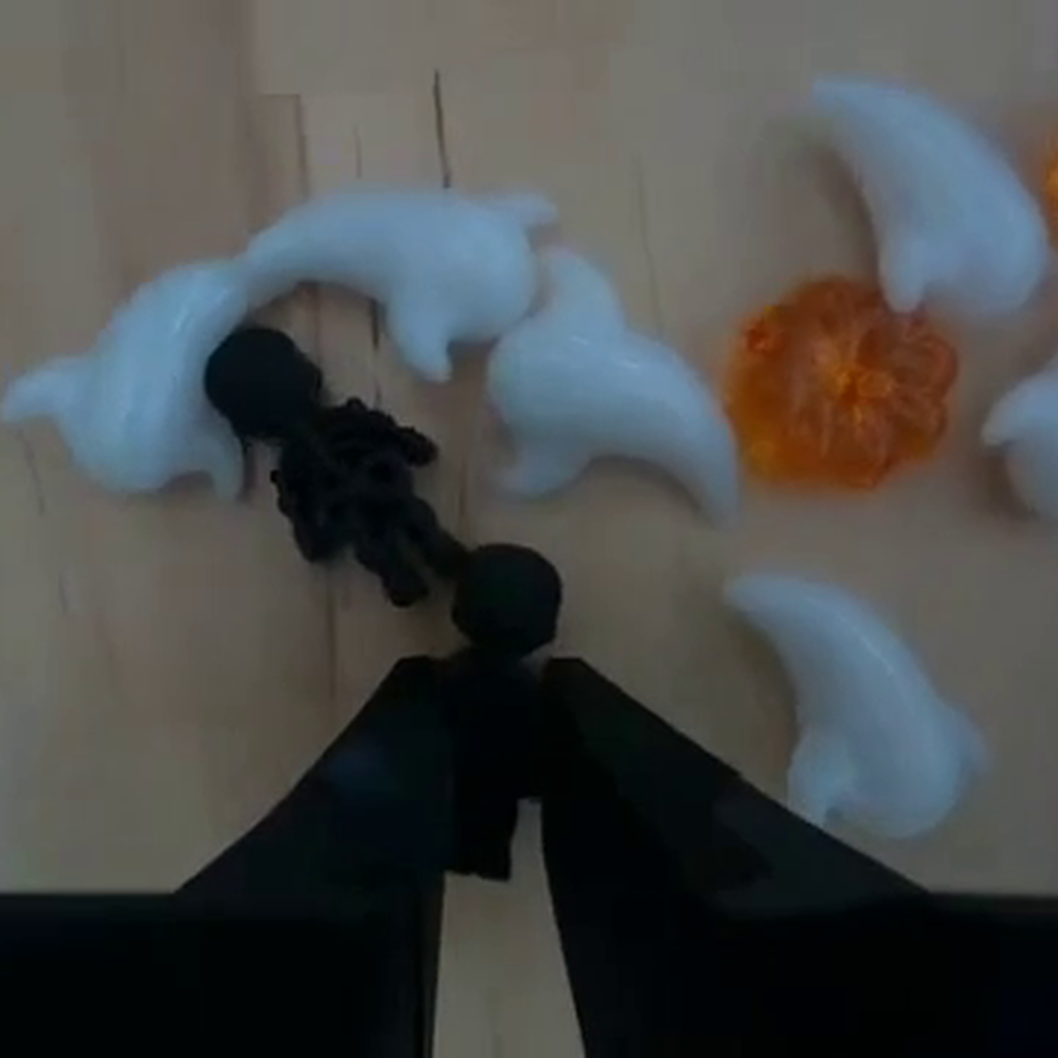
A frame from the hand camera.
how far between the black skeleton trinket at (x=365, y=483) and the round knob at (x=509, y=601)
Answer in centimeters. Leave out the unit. 1.9
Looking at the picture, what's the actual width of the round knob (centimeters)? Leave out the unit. 1.2
